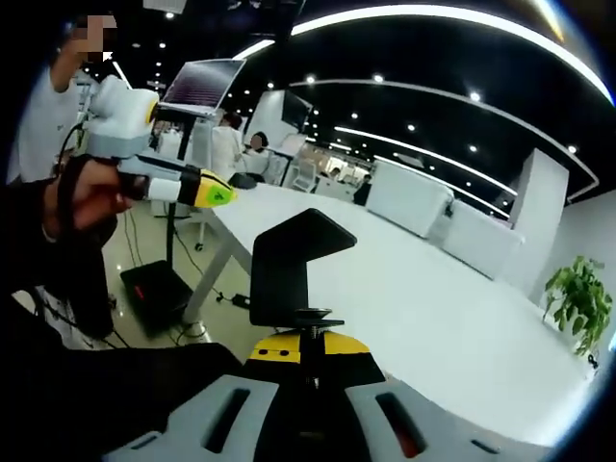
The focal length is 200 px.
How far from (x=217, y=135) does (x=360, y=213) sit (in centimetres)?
134.3

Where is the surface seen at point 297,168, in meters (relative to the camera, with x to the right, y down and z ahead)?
(-0.353, -1.152, 3.611)

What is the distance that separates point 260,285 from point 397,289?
211mm

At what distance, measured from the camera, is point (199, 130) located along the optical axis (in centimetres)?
120.2

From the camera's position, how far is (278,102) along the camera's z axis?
4.163 meters

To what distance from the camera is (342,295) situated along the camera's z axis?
0.644ft

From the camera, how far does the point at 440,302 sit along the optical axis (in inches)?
10.30

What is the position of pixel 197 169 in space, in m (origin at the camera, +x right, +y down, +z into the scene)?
(-0.136, -0.071, 0.196)

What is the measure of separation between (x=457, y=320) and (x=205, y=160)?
5.049ft

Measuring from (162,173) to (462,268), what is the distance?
0.857 meters

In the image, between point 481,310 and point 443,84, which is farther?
point 443,84

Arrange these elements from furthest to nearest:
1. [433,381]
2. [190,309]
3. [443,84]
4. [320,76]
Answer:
[320,76]
[443,84]
[190,309]
[433,381]

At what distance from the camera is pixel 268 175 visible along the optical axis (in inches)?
88.56

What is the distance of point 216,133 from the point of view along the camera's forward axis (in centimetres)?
138.6

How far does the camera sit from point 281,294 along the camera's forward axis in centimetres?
11.8

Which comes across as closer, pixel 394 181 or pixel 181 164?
pixel 181 164

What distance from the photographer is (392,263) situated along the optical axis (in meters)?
0.364

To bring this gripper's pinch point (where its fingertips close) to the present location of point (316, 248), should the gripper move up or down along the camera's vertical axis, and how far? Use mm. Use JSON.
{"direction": "up", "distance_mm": 44}

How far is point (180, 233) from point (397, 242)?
1.688 m

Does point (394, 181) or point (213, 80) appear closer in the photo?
point (213, 80)

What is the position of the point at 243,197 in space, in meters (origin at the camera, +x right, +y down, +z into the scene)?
(-0.157, -0.071, 0.407)

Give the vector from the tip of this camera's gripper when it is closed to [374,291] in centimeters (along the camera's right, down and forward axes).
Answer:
(5.8, 1.6, 10.1)

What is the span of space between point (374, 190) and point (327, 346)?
1.017 m

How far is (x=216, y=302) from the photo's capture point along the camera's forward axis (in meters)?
1.022

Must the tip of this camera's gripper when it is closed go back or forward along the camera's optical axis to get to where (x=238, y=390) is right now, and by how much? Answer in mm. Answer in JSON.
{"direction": "back", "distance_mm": 80}

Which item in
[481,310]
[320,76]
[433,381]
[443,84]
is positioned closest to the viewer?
[433,381]

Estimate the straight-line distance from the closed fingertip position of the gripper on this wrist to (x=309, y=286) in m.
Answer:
0.064
